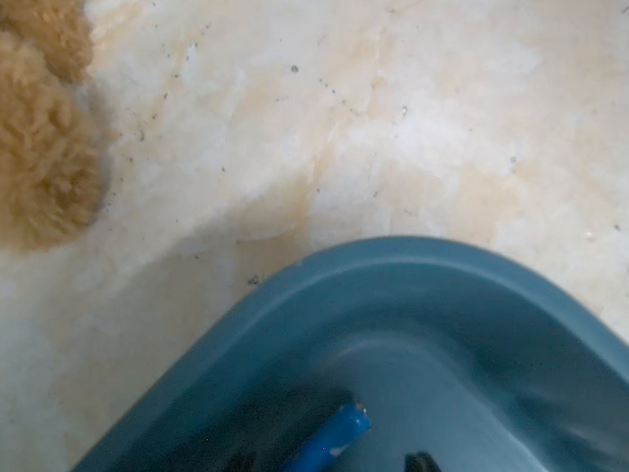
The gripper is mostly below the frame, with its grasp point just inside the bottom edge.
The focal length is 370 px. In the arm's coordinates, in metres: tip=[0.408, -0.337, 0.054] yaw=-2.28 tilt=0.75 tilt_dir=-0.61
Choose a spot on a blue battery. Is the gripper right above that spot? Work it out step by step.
Blue battery: at (316, 460)
Where the gripper would land: (348, 450)
Error right in the image: about -0.010 m
Error up in the image: about -0.003 m
Image right, in the arm's axes = (cos(yaw), sin(yaw)) = (cos(-2.28), sin(-2.28)) = (-0.651, -0.759)
Image up, in the arm's axes = (-sin(yaw), cos(yaw)) = (0.759, -0.651)
Move = error right * image right + error up * image up = -0.010 * (-0.651, -0.759) + (-0.003) * (0.759, -0.651) = (0.004, 0.010) m
Goal = tip + move = (0.408, -0.337) + (0.004, 0.010) = (0.412, -0.327) m
Distance to move = sqrt(0.004^2 + 0.010^2) = 0.011 m
Lined up (within 0.02 m)? 0.011 < 0.02, so yes
